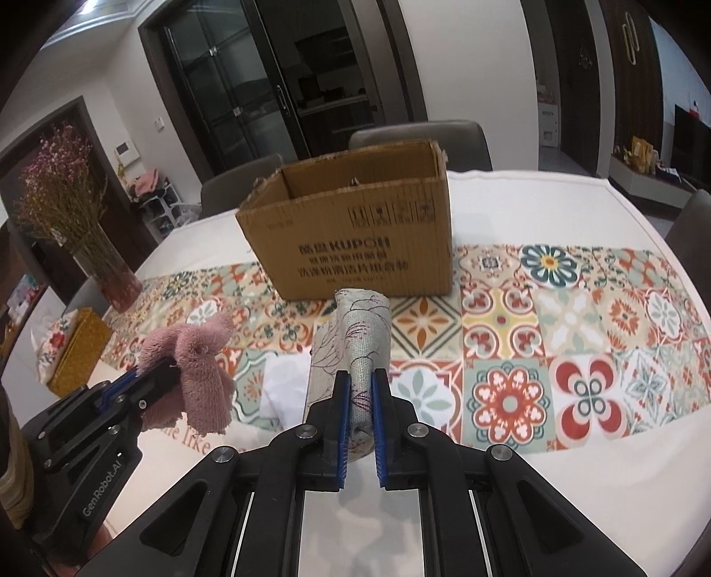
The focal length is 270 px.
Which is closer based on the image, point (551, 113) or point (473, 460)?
point (473, 460)

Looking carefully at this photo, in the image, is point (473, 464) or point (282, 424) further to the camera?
point (282, 424)

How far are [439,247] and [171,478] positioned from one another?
0.42 meters

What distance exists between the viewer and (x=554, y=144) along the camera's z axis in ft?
7.56

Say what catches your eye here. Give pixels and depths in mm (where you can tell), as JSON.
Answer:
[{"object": "white cloth", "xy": [285, 391], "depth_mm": 277}, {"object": "yellow woven box", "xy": [80, 351]}, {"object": "beige pouch", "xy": [356, 346], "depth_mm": 128}]

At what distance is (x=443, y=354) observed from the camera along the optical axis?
0.888ft

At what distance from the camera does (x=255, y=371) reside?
31.6cm

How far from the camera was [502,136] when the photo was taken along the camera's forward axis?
106.1 centimetres

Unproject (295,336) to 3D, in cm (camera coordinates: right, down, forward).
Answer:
(-8.1, 3.9, 33.8)

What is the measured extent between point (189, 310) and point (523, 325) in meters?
0.54

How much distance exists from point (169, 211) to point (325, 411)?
2209 mm

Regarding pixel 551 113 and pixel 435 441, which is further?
pixel 551 113

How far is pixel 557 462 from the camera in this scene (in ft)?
0.53

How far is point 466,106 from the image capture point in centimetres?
99.6

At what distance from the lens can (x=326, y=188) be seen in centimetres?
38.4

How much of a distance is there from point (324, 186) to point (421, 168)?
147 millimetres

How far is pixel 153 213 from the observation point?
1.59 meters

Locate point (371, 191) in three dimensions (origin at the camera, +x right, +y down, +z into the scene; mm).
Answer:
(11, -102, 231)
